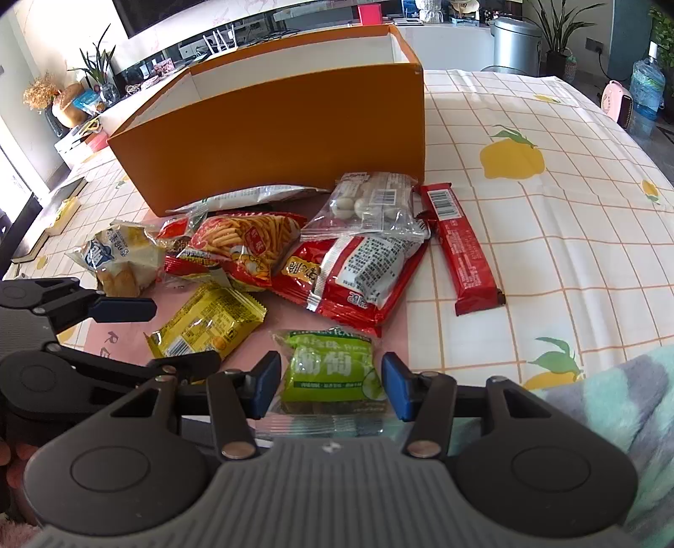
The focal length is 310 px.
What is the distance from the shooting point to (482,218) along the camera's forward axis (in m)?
0.233

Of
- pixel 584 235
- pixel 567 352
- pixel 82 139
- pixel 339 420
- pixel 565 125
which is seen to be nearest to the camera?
pixel 339 420

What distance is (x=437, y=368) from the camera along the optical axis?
178 mm

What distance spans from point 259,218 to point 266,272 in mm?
47

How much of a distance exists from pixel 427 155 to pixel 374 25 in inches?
7.70

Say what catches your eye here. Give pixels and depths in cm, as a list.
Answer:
- counter [547,202]: 22.9 cm
- green snack pack [330,367]: 12.9 cm

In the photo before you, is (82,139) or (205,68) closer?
(205,68)

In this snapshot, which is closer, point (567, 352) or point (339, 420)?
point (339, 420)

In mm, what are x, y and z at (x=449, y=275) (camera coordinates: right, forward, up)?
(80, 211, 6)

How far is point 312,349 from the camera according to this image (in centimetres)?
13.3

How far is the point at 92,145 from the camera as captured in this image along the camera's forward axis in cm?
147.3

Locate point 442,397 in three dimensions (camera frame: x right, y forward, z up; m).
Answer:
(0.029, 0.079, -0.031)

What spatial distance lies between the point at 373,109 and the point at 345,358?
0.181 meters

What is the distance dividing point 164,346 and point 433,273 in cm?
19.7

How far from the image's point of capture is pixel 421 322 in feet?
0.646

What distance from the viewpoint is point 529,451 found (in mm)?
50

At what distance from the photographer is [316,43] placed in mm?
316

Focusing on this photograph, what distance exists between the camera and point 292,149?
243 mm
